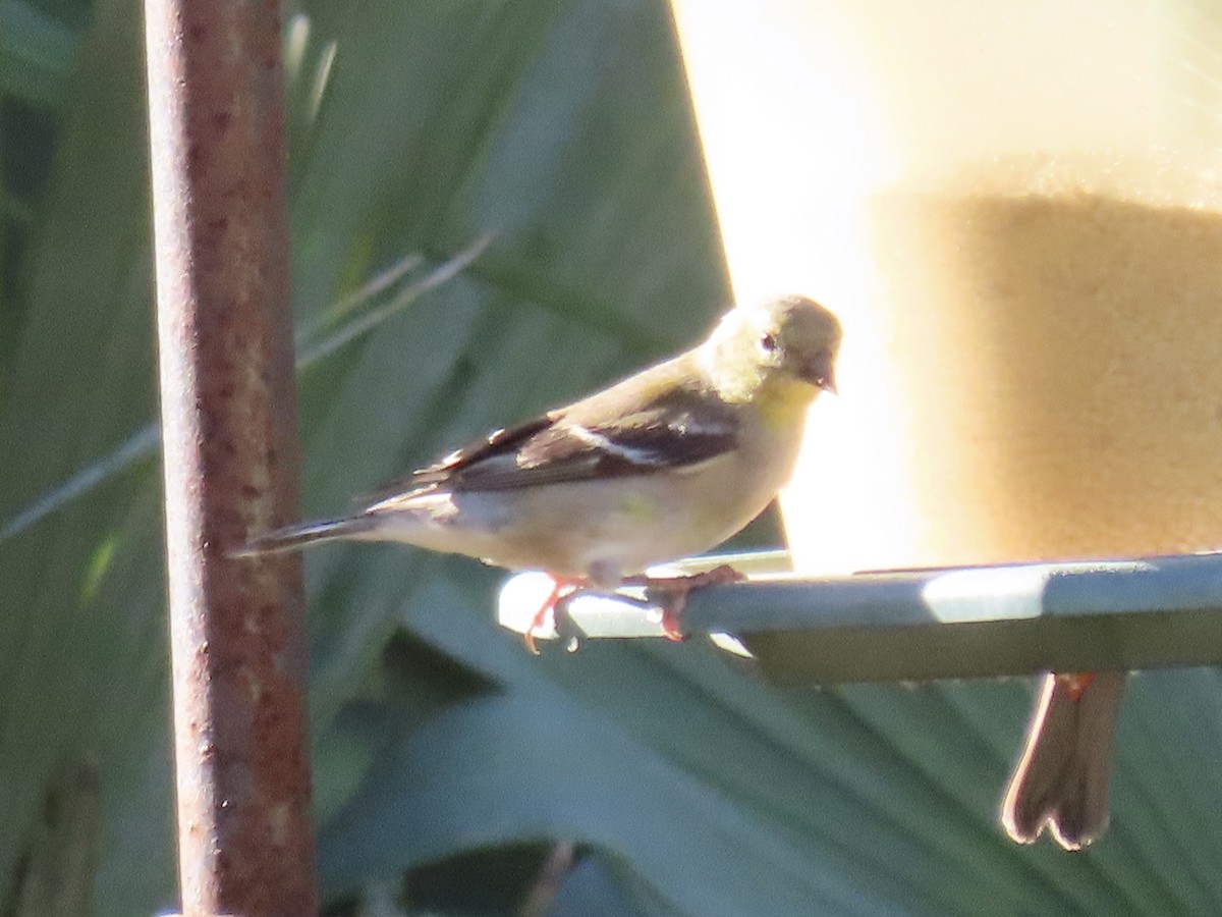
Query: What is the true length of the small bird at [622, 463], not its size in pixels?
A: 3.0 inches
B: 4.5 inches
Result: B: 4.5 inches
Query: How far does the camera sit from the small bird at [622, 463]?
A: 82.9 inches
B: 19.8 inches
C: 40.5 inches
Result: B: 19.8 inches
